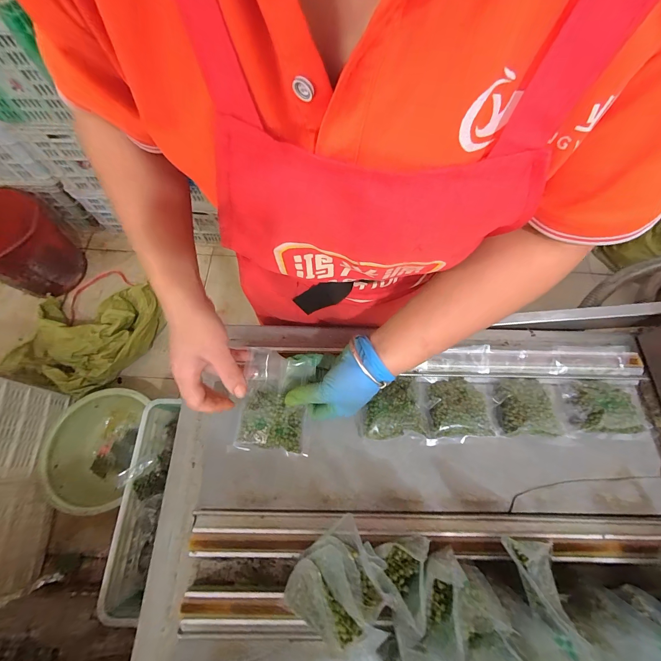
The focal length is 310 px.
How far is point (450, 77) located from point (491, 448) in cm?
41.4

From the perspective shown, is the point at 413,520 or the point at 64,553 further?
the point at 64,553

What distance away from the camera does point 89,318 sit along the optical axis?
139.5cm

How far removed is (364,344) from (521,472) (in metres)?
0.277

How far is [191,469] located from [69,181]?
1.455m

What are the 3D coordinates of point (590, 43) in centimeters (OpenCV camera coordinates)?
(11.0, -12.2, 12.9)

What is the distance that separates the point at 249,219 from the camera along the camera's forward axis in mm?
231

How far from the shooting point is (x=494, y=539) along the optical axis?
0.359 meters

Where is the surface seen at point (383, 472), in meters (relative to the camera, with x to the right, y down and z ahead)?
(0.070, 0.184, 0.395)

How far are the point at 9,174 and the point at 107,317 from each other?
0.708 m

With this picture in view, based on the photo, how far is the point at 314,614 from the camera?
284 millimetres

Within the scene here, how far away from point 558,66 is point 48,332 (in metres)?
1.557

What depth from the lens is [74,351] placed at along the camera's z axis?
3.816 feet

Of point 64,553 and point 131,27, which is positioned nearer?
point 131,27

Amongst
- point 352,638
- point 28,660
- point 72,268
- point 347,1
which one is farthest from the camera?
point 72,268

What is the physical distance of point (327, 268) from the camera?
0.297m

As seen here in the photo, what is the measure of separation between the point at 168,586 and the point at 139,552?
685 mm

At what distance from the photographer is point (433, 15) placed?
0.447 ft

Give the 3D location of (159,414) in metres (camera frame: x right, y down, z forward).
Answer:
(-0.549, 0.272, 0.993)

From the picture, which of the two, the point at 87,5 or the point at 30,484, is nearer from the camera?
the point at 87,5

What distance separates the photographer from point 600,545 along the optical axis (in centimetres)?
36.4

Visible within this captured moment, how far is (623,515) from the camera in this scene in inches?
14.89

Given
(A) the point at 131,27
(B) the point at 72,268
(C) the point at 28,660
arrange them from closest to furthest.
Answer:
(A) the point at 131,27, (C) the point at 28,660, (B) the point at 72,268
